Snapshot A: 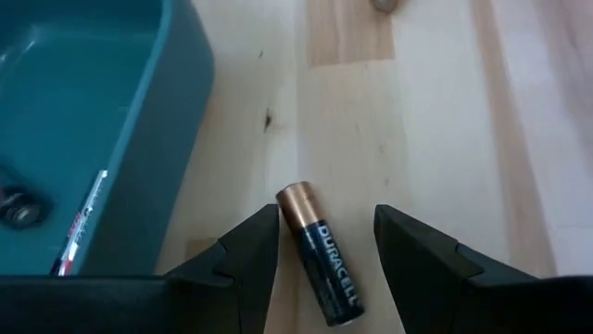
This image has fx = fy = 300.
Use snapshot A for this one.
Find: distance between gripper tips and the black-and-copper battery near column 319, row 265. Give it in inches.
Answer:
About 0.6 inches.
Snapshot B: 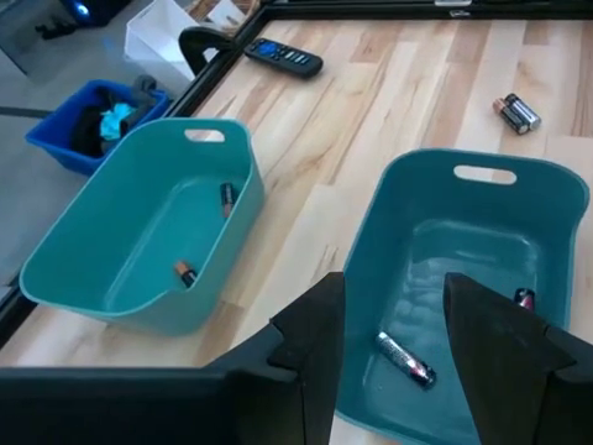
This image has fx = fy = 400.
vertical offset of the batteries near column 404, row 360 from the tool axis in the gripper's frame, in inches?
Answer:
Down: 5.4 inches.
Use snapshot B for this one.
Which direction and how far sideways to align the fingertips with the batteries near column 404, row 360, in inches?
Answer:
Right: 0.9 inches.
